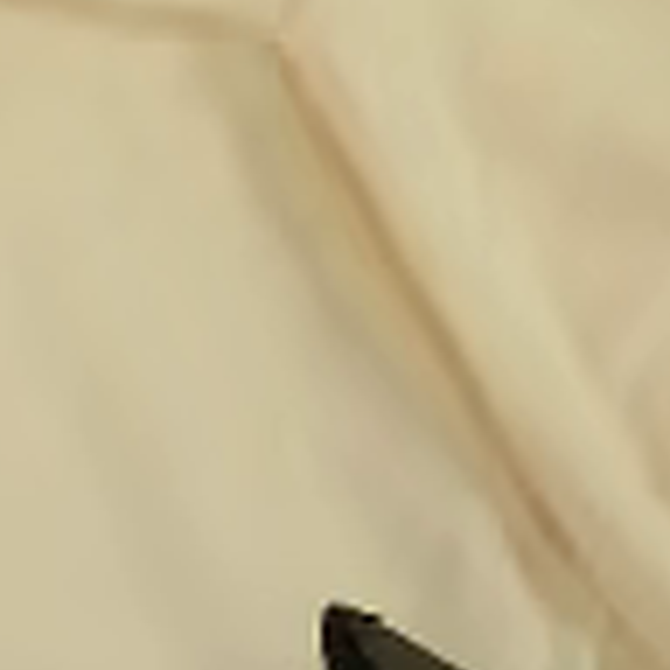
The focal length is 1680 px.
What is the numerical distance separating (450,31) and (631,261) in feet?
0.21

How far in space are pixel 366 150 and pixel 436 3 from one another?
0.090ft

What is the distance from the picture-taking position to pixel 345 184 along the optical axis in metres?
0.30

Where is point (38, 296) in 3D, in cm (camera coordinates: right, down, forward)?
(-5.1, -0.7, 28.6)

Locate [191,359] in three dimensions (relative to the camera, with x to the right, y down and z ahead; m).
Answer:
(-0.026, 0.004, 0.303)

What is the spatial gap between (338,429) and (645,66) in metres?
0.09

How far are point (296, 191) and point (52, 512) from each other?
74 millimetres

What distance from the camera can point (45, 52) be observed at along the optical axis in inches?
10.64

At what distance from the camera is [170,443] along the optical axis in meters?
0.31

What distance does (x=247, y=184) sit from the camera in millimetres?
293

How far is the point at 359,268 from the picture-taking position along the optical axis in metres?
0.31

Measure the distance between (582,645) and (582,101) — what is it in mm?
124

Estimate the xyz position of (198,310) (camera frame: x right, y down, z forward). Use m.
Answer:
(-0.024, -0.004, 0.299)

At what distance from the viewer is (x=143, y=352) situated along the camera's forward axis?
0.30 metres

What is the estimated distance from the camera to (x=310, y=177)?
0.976 feet

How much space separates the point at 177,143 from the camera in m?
0.28

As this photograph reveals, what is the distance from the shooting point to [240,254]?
29.8cm

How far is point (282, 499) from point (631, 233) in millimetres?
83
